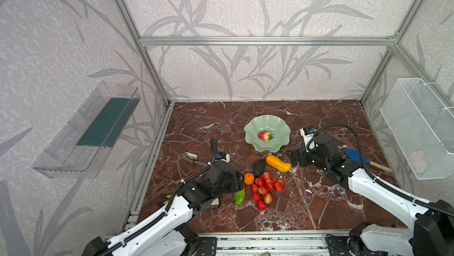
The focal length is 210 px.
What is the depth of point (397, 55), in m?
0.97
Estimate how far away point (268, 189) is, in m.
0.84
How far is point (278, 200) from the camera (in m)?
0.87
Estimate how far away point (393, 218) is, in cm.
49.2
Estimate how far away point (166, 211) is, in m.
0.51
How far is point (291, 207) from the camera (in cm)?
85.3
